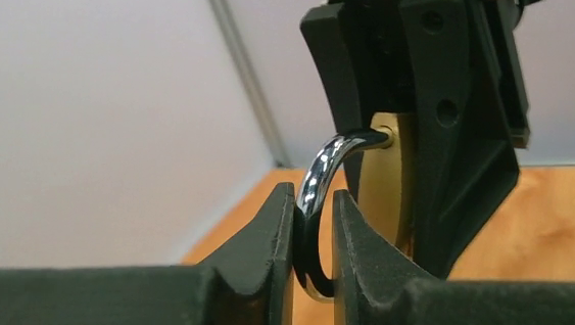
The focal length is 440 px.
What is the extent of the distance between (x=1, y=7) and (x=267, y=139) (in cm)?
56.7

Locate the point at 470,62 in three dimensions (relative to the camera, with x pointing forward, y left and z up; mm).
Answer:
(144, -62, 34)

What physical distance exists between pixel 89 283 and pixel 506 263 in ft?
1.826

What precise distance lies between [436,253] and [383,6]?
92mm

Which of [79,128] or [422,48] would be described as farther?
[79,128]

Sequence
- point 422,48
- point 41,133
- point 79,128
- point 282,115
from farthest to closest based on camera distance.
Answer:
point 282,115, point 79,128, point 41,133, point 422,48

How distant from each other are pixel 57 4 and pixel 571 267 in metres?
0.764

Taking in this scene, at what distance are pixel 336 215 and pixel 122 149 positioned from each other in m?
0.692

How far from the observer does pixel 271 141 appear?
1042 mm

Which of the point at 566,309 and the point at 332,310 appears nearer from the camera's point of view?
the point at 566,309

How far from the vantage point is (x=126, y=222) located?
74.8cm

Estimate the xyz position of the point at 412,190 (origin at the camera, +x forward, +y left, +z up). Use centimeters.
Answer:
(16.1, -4.6, -1.0)

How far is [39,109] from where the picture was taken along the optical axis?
0.643 metres

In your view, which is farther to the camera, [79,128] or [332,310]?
[79,128]

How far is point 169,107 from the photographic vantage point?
0.819 metres

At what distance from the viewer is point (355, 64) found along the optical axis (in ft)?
0.543

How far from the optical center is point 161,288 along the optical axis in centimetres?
3.5

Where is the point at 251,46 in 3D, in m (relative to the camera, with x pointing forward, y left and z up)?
(0.943, 0.075, 0.249)

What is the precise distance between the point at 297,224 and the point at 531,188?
599mm

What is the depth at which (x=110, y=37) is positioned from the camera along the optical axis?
2.382ft

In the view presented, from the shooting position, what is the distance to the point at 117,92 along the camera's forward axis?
29.03 inches

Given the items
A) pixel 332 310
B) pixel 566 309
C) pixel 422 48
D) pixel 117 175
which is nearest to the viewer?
pixel 566 309

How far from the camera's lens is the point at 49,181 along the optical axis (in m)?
0.653
